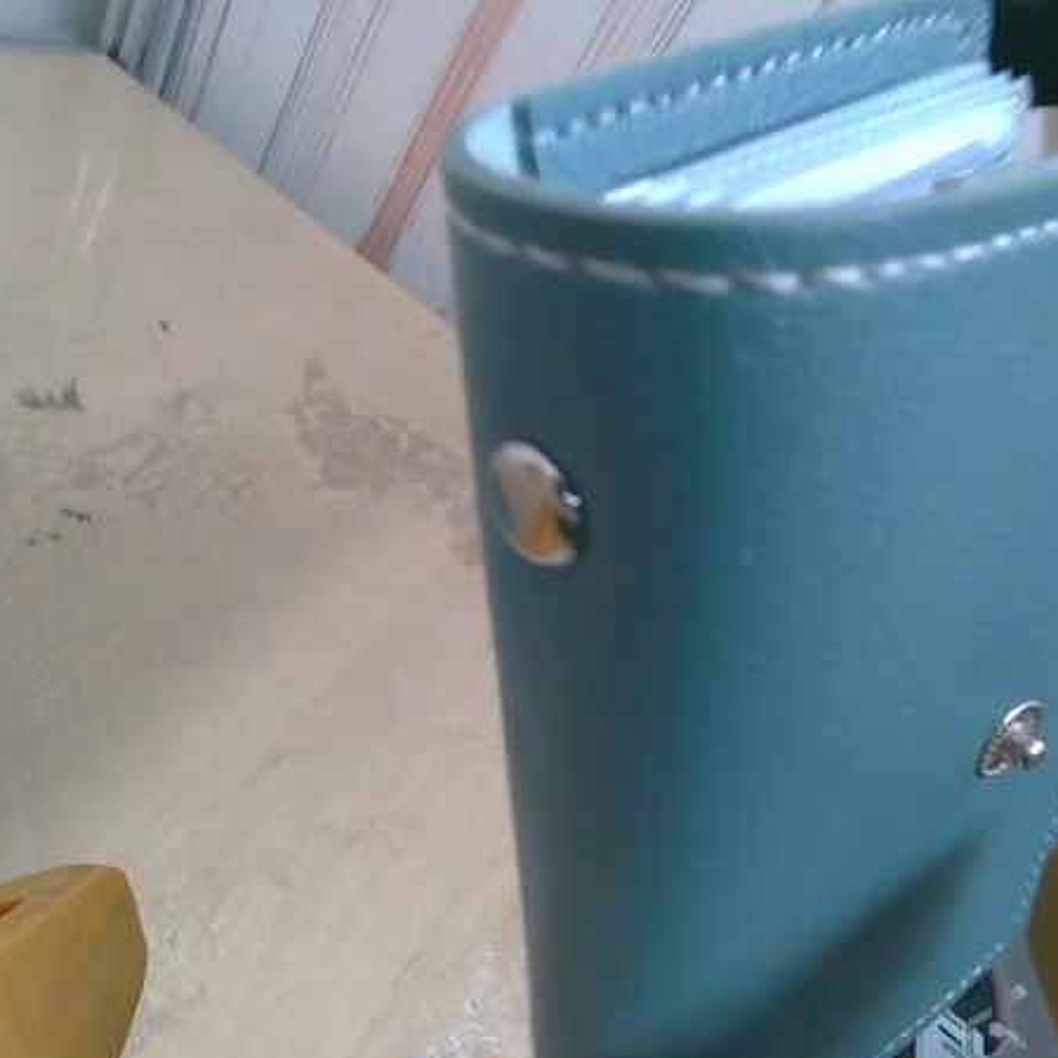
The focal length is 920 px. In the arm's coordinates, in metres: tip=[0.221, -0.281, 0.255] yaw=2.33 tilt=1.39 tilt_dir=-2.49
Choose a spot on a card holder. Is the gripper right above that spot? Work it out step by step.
Card holder: pixel (814, 637)
Going straight down, the gripper lands at: (575, 894)
Gap right in the image ~ -0.012 m, ignoring height (the point only appears right of the landing spot because of the viewpoint)
Gap up in the image ~ -0.013 m, ignoring height (the point only appears above the landing spot because of the viewpoint)
Image right, in the arm's axes = (cos(yaw), sin(yaw)) = (cos(2.33), sin(2.33)) = (-0.688, 0.725)
Image up, in the arm's axes = (-sin(yaw), cos(yaw)) = (-0.725, -0.688)
Move = gap right * image right + gap up * image up = -0.012 * (-0.688, 0.725) + (-0.013) * (-0.725, -0.688) = (0.018, 0.000) m
Target = tip + move = (0.221, -0.281) + (0.018, 0.000) = (0.239, -0.281) m
Length of the move = sqrt(0.018**2 + 0.000**2) = 0.018 m
Lined up (within 0.02 m)? 0.018 < 0.02, so yes
